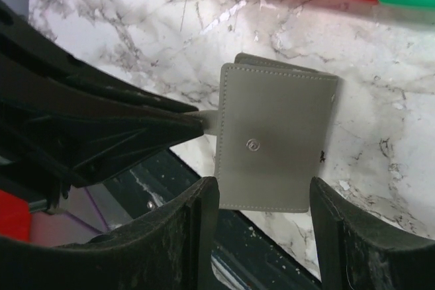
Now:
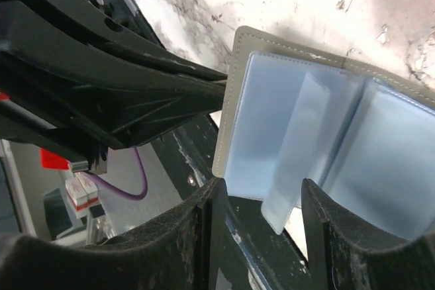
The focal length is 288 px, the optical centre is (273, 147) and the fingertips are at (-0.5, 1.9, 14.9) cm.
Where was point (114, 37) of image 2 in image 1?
[74, 71]
